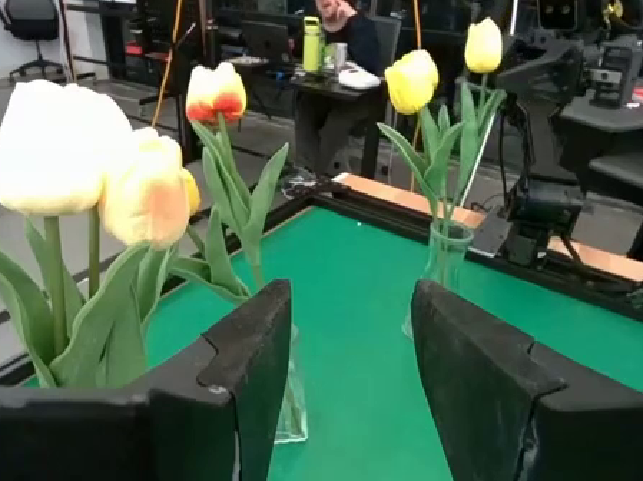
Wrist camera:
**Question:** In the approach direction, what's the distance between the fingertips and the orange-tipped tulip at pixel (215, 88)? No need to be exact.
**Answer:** Roughly 9 inches.

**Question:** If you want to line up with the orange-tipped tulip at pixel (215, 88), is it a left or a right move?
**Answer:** Left.

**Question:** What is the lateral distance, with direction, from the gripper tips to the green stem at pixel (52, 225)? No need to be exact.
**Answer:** 4 inches to the left.

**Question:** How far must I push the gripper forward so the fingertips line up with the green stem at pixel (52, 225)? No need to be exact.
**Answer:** Roughly 2 inches.

